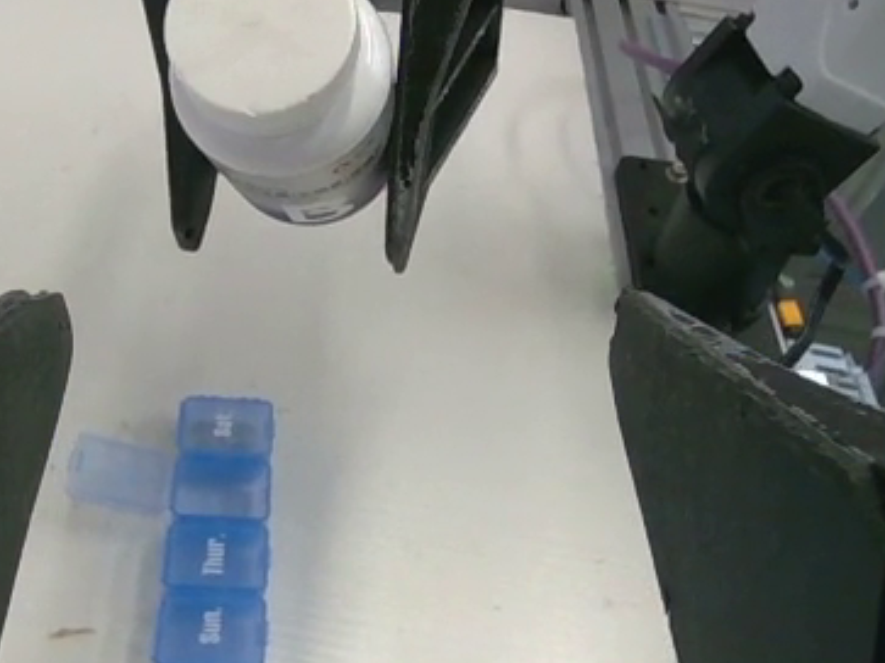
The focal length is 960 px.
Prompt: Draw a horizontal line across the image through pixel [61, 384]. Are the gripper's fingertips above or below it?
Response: above

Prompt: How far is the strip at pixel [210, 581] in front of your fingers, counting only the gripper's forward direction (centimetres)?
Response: about 3.3 cm

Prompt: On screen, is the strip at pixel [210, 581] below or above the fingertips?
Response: below

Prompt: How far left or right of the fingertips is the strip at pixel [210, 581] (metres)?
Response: left 0.045 m

